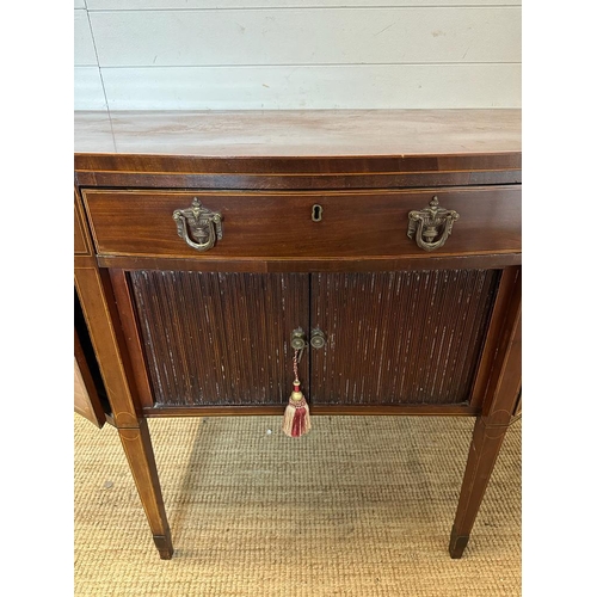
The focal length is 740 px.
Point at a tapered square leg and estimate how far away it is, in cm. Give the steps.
Position in the image: (475, 481)
Opposite edges: (454, 558), (491, 426)
Span in pixels = √((491 − 454)² + (558 − 426)²) = 137 px
Actual span ≈ 25.2 cm
Depth = focal length × actual span ÷ span in pixels = 740 × 25.2 ÷ 137 = 136.1 cm
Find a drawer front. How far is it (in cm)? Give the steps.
Position in the image: (299, 222)
Opposite edges: (91, 222), (517, 222)
Span in pixels = 517 − 91 = 426 px
Actual span ≈ 62.9 cm
Depth = focal length × actual span ÷ span in pixels = 740 × 62.9 ÷ 426 = 109.3 cm
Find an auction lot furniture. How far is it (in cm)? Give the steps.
Position in the image: (300, 271)
Opposite edges: (74, 271), (518, 275)
Span in pixels = √((518 − 74)² + (275 − 271)²) = 444 px
Actual span ≈ 70.5 cm
Depth = focal length × actual span ÷ span in pixels = 740 × 70.5 ÷ 444 = 117.5 cm
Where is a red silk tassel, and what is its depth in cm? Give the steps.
Position in the image: (296, 413)
Opposite edges: (295, 436), (297, 380)
Span in pixels = √((297 − 295)² + (436 − 380)²) = 56 px
Actual span ≈ 9.7 cm
Depth = focal length × actual span ÷ span in pixels = 740 × 9.7 ÷ 56 = 128.2 cm
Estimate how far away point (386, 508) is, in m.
1.588
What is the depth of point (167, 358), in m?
1.249
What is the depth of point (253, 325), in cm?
121.5
